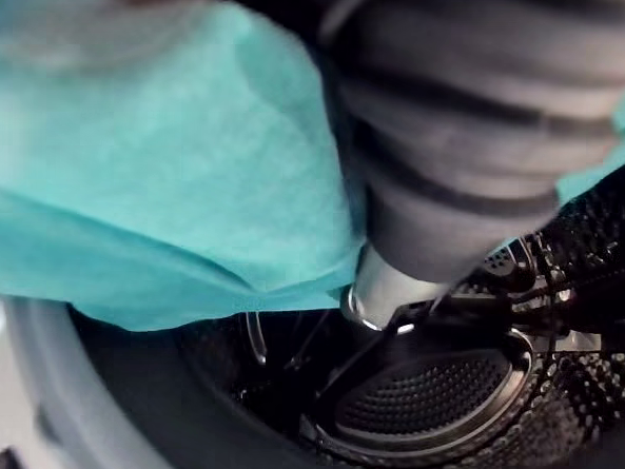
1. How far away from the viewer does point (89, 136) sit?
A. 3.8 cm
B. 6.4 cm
B
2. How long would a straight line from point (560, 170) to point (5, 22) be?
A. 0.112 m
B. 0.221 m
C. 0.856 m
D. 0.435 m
A
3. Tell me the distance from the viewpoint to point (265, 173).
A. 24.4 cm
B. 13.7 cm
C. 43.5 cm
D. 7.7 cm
D
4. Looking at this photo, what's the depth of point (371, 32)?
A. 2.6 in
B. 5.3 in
A
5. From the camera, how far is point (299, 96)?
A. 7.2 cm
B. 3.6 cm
A
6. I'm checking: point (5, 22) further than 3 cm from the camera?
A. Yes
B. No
A
